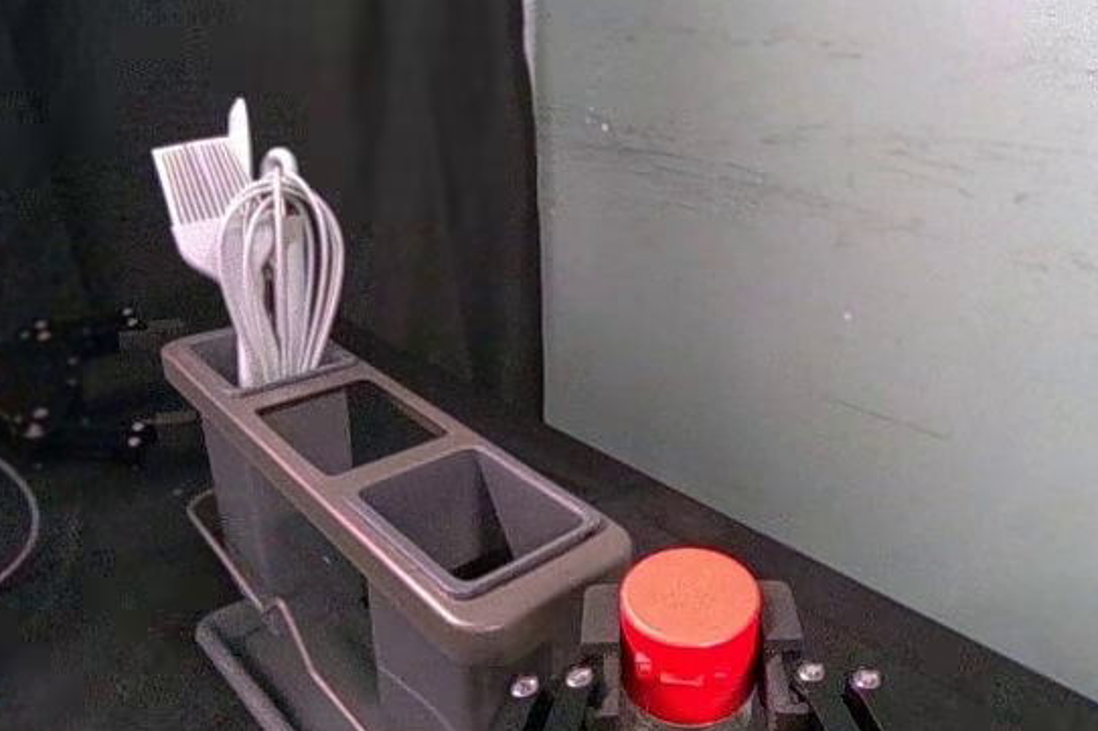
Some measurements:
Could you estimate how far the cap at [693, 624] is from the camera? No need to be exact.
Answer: 5 inches.
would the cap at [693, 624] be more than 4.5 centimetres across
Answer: No.
